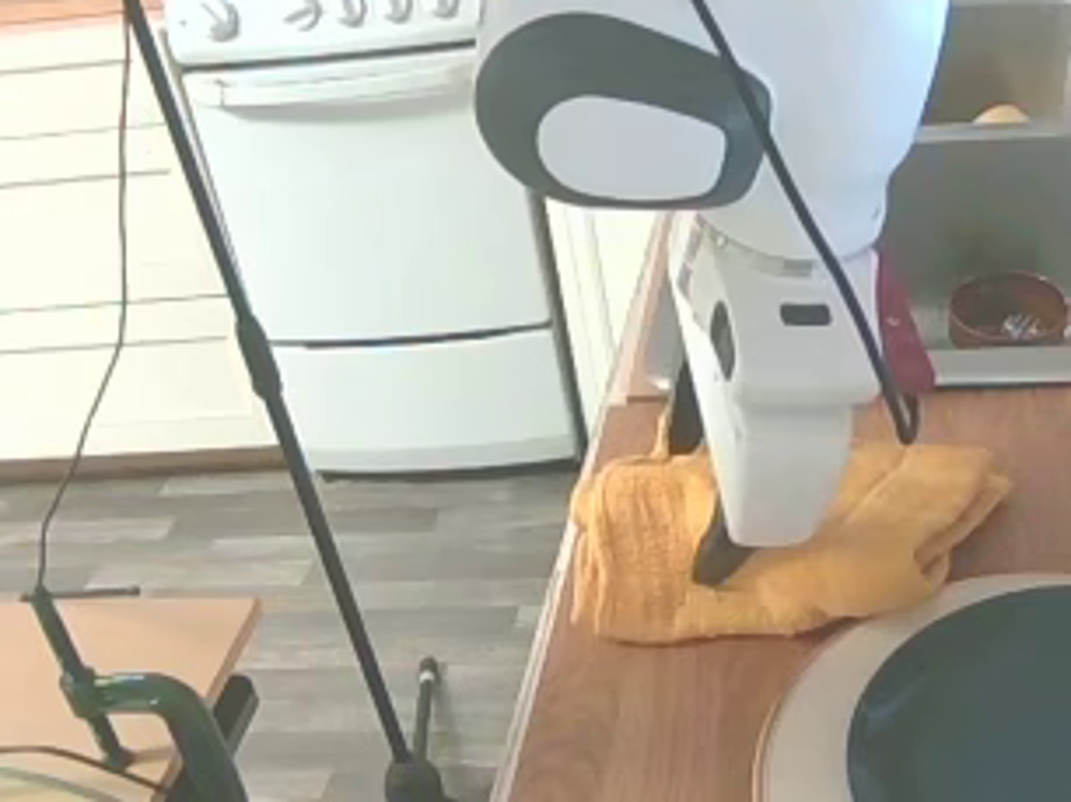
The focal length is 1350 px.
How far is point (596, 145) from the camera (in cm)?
49.6
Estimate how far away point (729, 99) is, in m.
0.49
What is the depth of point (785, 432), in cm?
56.0
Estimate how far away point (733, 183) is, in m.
0.51
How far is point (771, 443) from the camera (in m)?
0.56
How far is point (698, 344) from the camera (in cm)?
66.2
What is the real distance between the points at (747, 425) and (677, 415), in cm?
18.2
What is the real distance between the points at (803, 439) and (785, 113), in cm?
13.6
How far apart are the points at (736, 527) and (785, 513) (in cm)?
2.2
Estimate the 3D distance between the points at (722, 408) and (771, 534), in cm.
6.4
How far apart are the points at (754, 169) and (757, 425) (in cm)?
10.8
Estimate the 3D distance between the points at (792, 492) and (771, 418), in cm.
3.6
